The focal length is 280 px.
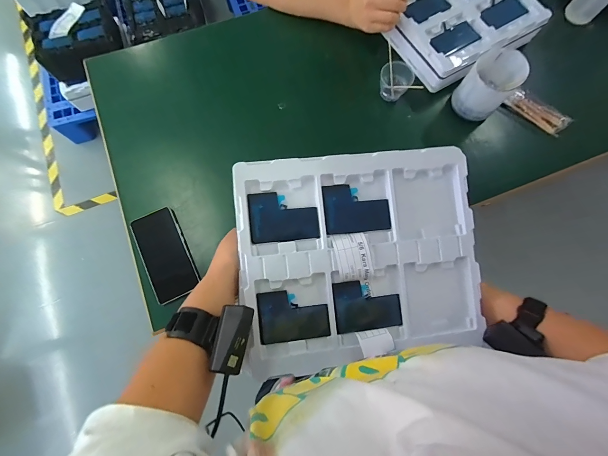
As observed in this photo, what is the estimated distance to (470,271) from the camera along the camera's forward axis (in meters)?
0.394

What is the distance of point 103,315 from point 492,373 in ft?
5.919

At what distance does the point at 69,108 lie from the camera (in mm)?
1330

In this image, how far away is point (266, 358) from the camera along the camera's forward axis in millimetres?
359

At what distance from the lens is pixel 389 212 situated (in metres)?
0.395

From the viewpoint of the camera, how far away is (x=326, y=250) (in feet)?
1.228

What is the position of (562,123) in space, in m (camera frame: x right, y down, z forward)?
(0.523, -0.211, 0.573)

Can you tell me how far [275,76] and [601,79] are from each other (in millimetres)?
1110

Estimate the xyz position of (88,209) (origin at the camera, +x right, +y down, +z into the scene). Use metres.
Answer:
(-1.072, -0.093, 1.411)

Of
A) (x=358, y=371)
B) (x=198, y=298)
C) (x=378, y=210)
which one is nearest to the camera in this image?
(x=358, y=371)

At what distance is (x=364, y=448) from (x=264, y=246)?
0.245 metres

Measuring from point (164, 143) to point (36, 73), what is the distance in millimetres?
1566

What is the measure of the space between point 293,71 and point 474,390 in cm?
68.4

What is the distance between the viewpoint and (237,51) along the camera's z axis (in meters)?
0.655

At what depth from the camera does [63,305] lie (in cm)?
140.7

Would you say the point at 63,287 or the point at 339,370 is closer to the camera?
the point at 339,370

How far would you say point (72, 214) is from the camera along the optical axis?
1383 mm

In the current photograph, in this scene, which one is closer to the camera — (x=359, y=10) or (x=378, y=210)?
(x=378, y=210)

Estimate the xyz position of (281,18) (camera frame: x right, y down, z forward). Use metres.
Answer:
(-0.051, -0.489, 0.661)

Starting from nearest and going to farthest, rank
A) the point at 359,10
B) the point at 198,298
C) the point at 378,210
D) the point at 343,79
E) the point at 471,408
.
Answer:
the point at 471,408 < the point at 198,298 < the point at 378,210 < the point at 359,10 < the point at 343,79

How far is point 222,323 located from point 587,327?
1.412 feet

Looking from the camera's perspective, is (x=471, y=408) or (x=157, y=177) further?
(x=157, y=177)

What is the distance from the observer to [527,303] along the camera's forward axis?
1.272 ft
